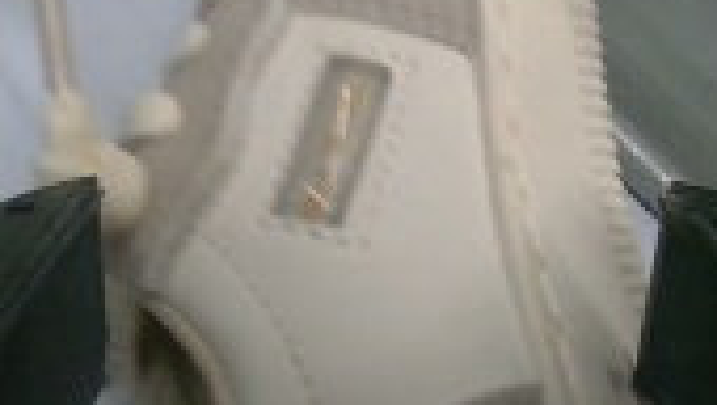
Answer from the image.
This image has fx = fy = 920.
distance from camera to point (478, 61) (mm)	116
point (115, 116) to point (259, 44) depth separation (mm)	58
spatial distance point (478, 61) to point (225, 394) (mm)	52
